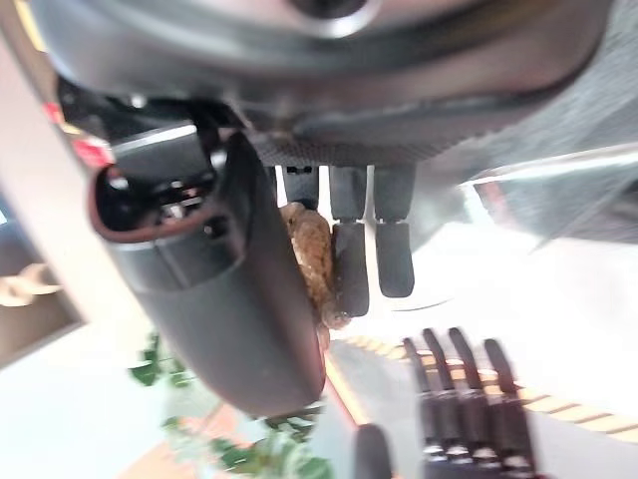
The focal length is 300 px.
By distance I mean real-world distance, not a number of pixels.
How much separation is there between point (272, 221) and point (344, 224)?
0.201ft

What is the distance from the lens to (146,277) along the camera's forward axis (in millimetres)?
61

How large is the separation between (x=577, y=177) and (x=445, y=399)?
23.9cm

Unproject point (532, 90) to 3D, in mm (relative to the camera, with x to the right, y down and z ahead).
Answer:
(38, -27, 52)

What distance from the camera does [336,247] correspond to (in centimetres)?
12.4

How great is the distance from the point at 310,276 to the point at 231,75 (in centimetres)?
7.7

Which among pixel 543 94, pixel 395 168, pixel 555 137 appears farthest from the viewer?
pixel 555 137

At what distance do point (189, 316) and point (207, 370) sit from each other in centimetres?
2.0

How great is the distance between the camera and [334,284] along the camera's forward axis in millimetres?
119

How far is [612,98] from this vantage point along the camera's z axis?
0.723 feet

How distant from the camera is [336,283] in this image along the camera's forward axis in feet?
0.393

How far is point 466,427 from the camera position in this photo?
263 mm

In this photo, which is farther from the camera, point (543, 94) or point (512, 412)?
point (512, 412)

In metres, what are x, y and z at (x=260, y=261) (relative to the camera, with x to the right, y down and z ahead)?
(-0.013, 0.003, 0.068)

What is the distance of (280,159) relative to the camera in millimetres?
80

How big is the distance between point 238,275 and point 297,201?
0.074m

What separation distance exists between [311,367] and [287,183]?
0.076 m

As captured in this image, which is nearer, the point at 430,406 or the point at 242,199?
the point at 242,199

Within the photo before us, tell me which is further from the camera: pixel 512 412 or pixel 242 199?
pixel 512 412

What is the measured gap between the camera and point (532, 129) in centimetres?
26.0

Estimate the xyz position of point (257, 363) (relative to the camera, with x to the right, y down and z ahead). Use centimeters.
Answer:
(-1.6, 3.1, 8.1)

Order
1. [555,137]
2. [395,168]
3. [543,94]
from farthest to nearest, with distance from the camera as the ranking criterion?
1. [555,137]
2. [395,168]
3. [543,94]

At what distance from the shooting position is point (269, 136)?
65 mm
